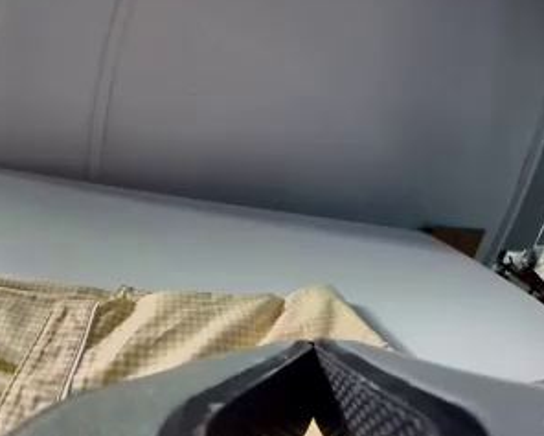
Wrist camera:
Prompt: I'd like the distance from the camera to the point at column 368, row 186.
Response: The point at column 368, row 186 is at a depth of 0.800 m.

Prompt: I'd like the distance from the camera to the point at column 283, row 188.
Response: The point at column 283, row 188 is at a depth of 0.703 m.

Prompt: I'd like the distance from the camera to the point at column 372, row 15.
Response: The point at column 372, row 15 is at a depth of 0.581 m.

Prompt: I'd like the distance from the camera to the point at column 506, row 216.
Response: The point at column 506, row 216 is at a depth of 1.322 m.

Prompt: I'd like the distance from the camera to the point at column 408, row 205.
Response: The point at column 408, row 205 is at a depth of 0.906 m.

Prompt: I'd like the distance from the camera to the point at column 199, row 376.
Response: The point at column 199, row 376 is at a depth of 0.077 m.

